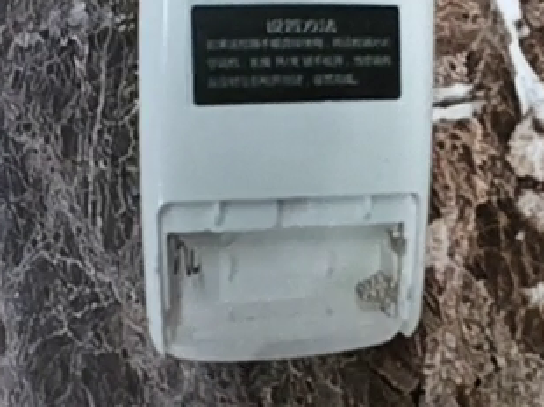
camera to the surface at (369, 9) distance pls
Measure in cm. About 10.0 cm
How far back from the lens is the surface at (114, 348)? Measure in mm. About 190 mm
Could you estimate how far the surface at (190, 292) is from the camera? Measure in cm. About 11.2 cm
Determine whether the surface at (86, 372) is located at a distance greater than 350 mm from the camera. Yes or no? No
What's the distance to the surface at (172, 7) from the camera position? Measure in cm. About 9.5 cm
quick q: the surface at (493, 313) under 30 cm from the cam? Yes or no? Yes
